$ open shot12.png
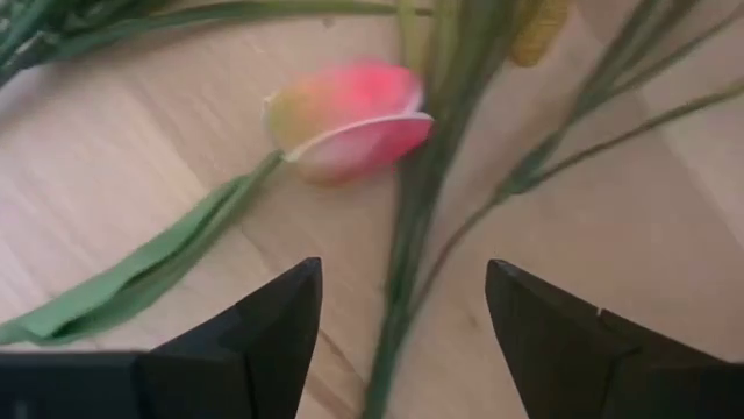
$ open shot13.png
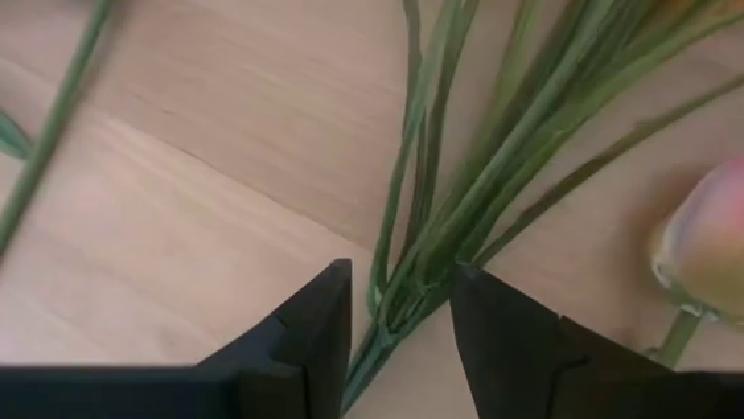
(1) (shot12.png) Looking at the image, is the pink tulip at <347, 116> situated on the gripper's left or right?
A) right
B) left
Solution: B
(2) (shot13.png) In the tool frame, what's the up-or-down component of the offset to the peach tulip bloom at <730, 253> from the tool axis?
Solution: Up 0.5 inches.
